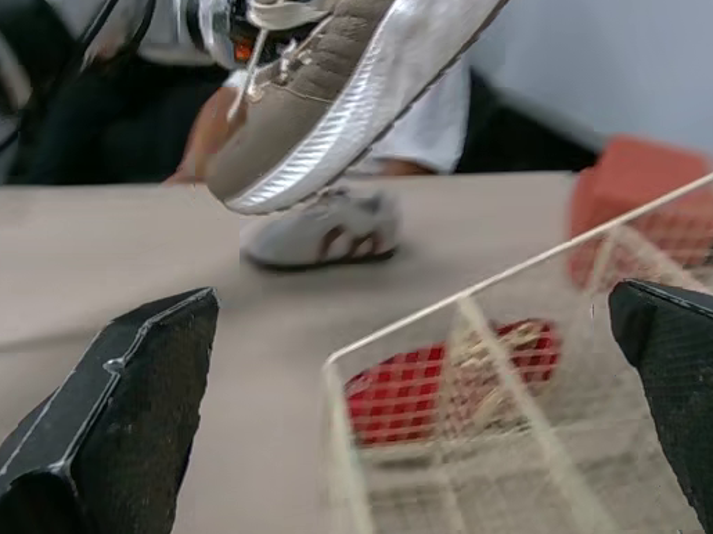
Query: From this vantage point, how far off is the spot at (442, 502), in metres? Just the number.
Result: 0.309
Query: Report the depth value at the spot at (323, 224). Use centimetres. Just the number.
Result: 49.1
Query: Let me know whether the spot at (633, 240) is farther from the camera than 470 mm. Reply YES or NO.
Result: NO
